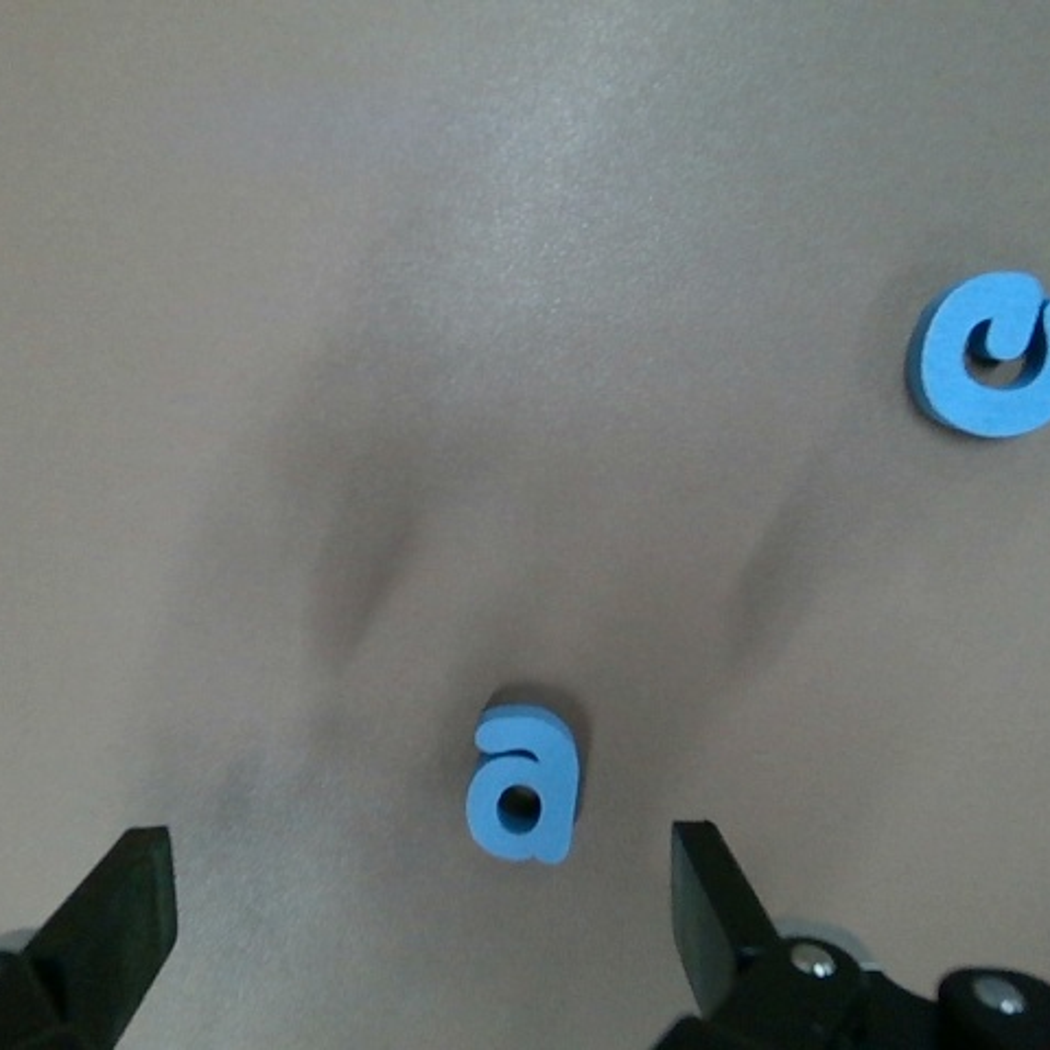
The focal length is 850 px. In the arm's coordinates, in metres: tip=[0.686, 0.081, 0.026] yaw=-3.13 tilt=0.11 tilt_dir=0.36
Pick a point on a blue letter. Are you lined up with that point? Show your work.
Blue letter: at (521, 803)
Where the gripper would land: (443, 771)
Offset right in the image ≈ 0.018 m
Offset up in the image ≈ -0.007 m
Image right, in the arm's axes = (cos(yaw), sin(yaw)) = (cos(-3.13), sin(-3.13)) = (-1.000, -0.012)
Image up, in the arm's axes = (-sin(yaw), cos(yaw)) = (0.012, -1.000)
Move = offset right · image right + offset up · image up = 0.018 · (-1.000, -0.012) + (-0.007) · (0.012, -1.000) = (-0.018, 0.007) m
New position = tip + move = (0.686, 0.081) + (-0.018, 0.007) = (0.668, 0.088) m
Distance to move = √((-0.018)² + 0.007²) = 0.019 m
Lined up (within 0.02 m)? 0.019 < 0.02, so yes
